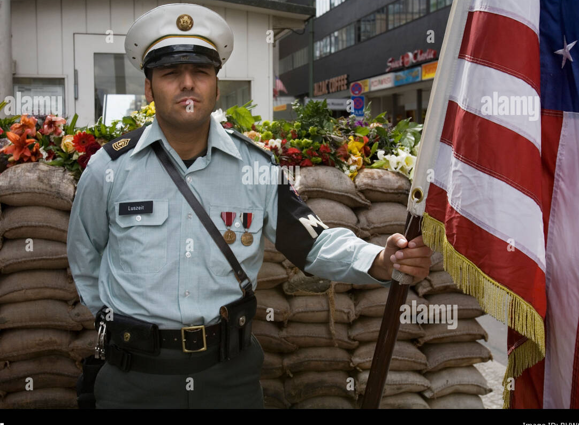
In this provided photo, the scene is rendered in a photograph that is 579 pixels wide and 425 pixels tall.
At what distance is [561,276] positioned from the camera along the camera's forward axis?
2096mm

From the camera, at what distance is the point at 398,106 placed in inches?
1260

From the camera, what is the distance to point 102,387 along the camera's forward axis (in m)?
2.30

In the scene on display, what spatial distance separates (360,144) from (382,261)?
6.56 ft

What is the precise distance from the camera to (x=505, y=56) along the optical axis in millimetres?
2016

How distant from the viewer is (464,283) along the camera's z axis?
2062 mm

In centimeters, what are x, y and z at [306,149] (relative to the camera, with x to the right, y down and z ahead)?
(11, -42, 396)

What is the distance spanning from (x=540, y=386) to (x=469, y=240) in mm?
632

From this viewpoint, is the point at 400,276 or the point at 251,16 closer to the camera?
the point at 400,276

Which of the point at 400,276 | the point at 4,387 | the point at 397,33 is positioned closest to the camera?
the point at 400,276

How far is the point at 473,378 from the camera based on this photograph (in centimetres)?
388

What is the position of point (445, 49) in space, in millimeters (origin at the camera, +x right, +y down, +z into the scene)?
(555, -580, 2127)

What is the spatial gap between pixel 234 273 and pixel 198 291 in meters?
0.15

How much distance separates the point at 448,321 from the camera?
3.85 meters

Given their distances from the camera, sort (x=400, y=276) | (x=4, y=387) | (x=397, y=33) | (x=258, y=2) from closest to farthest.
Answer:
(x=400, y=276) < (x=4, y=387) < (x=258, y=2) < (x=397, y=33)

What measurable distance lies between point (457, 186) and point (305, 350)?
2.01 metres

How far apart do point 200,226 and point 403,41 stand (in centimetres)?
2865

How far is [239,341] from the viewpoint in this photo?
2288 millimetres

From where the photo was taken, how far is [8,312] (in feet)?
11.6

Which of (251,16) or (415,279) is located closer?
(415,279)

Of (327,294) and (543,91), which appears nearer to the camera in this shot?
(543,91)

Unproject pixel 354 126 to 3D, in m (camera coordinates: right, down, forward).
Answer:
(0.47, -0.61, 4.27)

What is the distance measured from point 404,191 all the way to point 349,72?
33696 mm
